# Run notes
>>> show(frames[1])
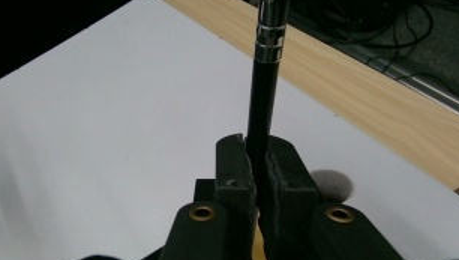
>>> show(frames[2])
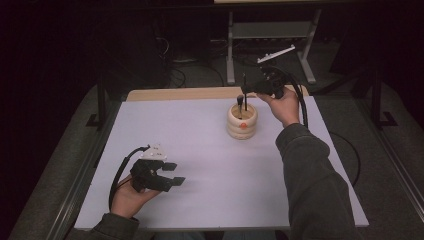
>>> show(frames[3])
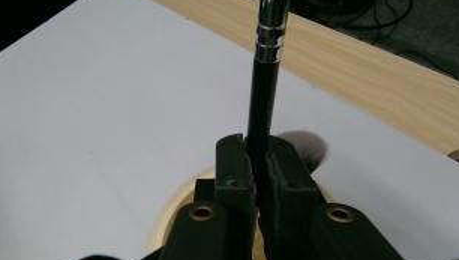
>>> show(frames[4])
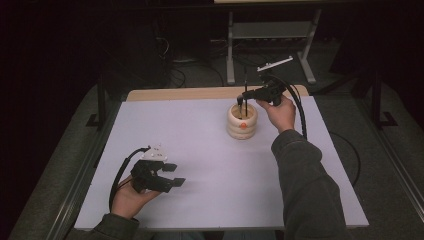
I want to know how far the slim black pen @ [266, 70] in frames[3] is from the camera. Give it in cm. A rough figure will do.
about 8 cm
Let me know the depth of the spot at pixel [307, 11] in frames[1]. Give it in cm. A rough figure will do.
about 148 cm
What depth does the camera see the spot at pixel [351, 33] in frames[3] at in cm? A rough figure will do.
about 138 cm
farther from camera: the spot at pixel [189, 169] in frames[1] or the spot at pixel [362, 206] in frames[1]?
the spot at pixel [189, 169] in frames[1]
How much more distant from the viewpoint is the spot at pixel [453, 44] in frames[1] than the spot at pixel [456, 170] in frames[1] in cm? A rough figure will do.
about 103 cm
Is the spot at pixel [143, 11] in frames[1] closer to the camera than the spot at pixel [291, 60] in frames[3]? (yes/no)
no
